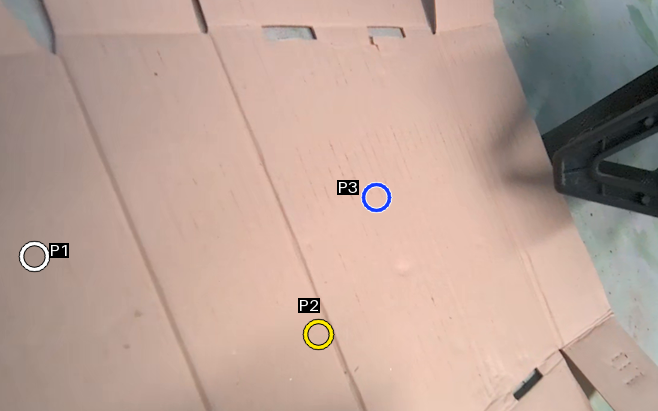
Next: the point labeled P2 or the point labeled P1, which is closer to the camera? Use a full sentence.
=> In the depth comparison of the point labeled P2 and the point labeled P1, the closer one is the point labeled P1.
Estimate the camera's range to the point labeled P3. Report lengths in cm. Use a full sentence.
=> The photo places the point labeled P3 at a depth of 14.6 cm.
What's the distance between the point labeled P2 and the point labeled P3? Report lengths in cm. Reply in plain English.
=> Straight-line distance, the point labeled P2 to the point labeled P3: 5.1 cm.
